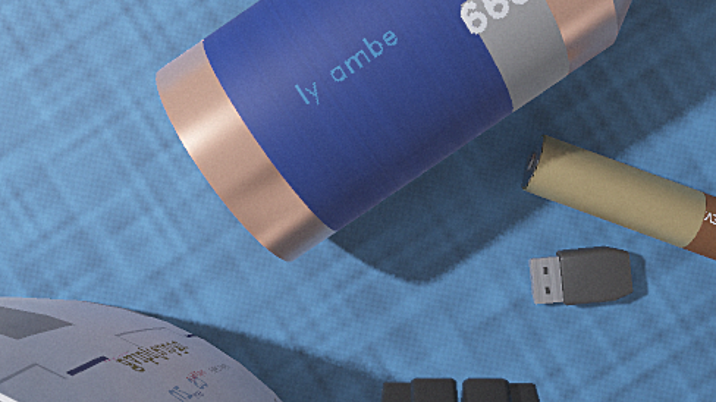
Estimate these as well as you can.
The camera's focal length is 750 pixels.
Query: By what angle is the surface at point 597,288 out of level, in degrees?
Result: 0 degrees
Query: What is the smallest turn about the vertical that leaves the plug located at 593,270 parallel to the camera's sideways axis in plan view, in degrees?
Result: 6 degrees
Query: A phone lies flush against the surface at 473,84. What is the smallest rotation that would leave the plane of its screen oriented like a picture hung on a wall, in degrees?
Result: 52 degrees
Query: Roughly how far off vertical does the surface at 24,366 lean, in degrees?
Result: 3 degrees
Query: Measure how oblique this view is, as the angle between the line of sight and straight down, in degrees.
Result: 5 degrees
